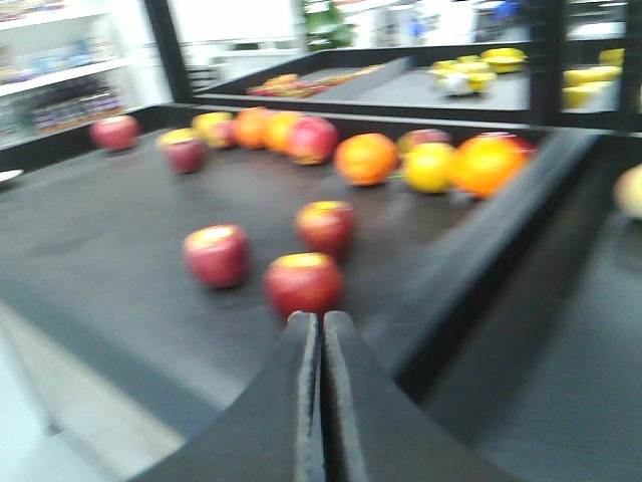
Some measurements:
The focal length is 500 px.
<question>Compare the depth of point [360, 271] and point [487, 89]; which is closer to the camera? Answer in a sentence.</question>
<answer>I'd say point [360, 271].</answer>
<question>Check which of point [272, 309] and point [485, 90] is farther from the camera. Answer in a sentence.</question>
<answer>Point [485, 90] is deeper.</answer>
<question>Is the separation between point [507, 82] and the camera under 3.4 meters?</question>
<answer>Yes</answer>
